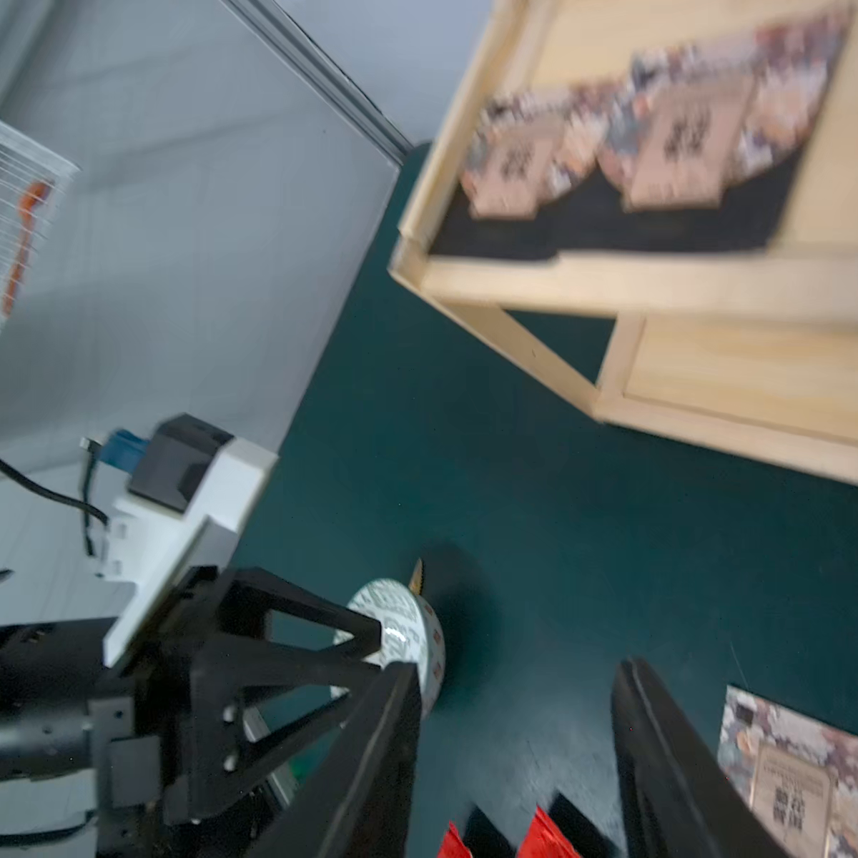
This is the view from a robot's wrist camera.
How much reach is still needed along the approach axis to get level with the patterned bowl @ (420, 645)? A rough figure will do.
19 cm
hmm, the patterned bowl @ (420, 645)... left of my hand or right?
Left
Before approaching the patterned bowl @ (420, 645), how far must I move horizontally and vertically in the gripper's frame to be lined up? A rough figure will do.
6 cm to the left, then 22 cm down
